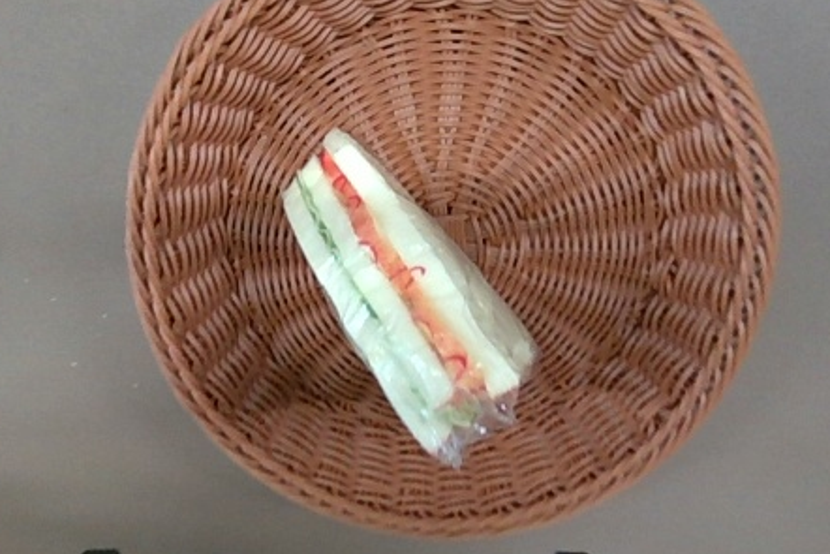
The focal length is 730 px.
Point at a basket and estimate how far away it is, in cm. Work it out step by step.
Position in the image: (616, 96)
Edge pixels: (126, 217), (778, 217)
Size in pixels = 778 - 126 = 652 px
Real size ≈ 28.6 cm
Distance = focal length × real size / size in pixels = 730 × 28.6 / 652 = 32.0 cm
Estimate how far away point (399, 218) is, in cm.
30.2
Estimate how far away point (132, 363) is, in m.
0.41
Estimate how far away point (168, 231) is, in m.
0.34
